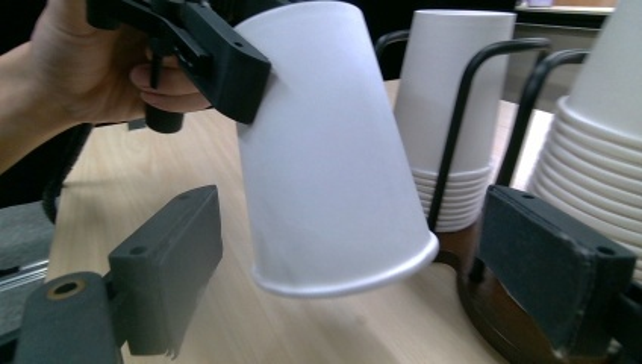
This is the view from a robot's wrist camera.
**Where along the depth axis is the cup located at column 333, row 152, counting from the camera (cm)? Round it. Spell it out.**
Nine centimetres

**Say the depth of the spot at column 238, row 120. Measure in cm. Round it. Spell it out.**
Nine centimetres

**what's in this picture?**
A white paper cup held upside down by a black gripper over a wooden table, with stacks of similar cups in a wire holder to the right.

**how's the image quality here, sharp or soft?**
A bit soft and slightly grainy.

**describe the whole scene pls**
A hand at the upper left holds a black gripper-like tool that is pinching an upside-down white cup over a light wood tabletop. Stacks of white cups sit in a dark holder with black wire loops on the right. The black jaws of the camera's own gripper show at the lower left and right edges.

